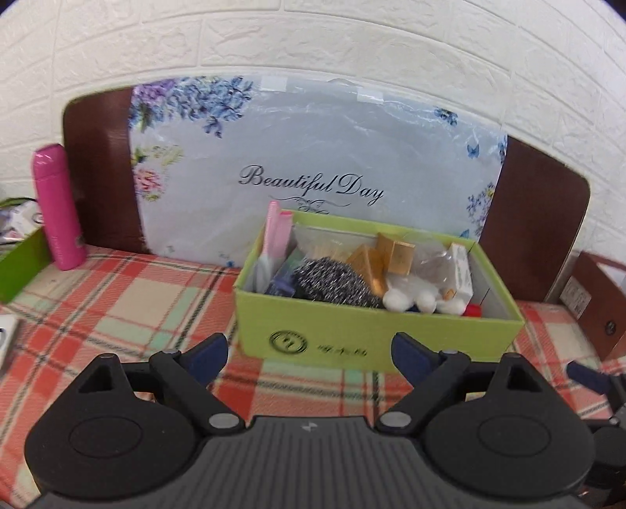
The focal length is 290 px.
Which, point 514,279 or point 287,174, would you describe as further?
point 514,279

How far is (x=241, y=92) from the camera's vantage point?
0.926 ft

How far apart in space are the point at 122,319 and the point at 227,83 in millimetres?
302

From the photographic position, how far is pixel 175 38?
257 mm

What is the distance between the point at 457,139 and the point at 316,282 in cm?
24.1

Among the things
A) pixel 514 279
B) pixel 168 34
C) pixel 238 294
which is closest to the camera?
pixel 238 294

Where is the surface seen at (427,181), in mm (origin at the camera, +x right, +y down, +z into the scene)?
(145, -102, 324)

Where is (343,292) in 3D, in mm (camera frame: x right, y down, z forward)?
(29, 23, 242)

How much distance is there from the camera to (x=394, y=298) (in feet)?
0.732

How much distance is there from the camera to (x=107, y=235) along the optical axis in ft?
1.316

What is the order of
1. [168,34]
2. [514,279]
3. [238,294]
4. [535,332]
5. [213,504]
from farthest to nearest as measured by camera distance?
[514,279] > [535,332] > [168,34] > [238,294] > [213,504]

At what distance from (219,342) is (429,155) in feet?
1.011

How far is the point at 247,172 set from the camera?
1.098 ft

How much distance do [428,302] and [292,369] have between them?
14.5 cm

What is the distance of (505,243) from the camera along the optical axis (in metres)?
0.361

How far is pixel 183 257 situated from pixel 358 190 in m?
0.272

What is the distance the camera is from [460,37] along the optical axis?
0.236 metres

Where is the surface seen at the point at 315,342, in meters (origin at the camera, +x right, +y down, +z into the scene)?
(0.006, 0.070, 0.257)

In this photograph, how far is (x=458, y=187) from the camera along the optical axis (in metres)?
0.324

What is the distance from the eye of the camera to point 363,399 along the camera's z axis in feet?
0.830

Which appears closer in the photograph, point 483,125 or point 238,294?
point 238,294

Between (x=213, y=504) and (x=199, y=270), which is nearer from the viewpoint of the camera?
(x=213, y=504)

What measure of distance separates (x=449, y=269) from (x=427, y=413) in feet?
0.922
